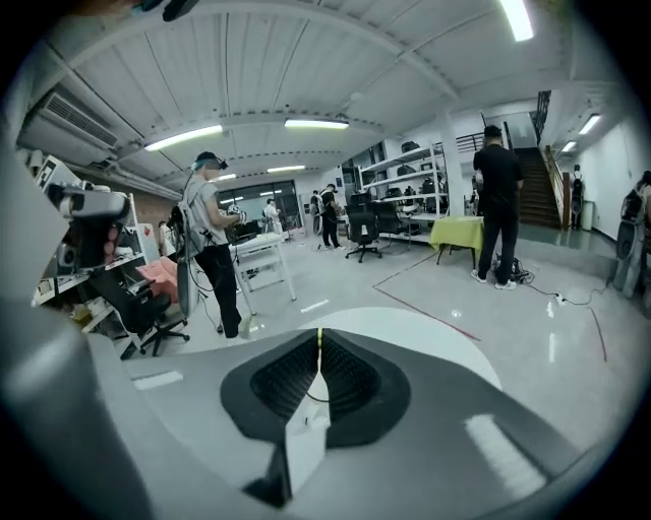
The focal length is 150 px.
Locate the yellow-covered table and estimate the distance from the camera (metres).

[455, 233], 1.5 m

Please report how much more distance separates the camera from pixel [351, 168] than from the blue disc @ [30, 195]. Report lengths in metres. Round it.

There isn't a blue disc in this view.

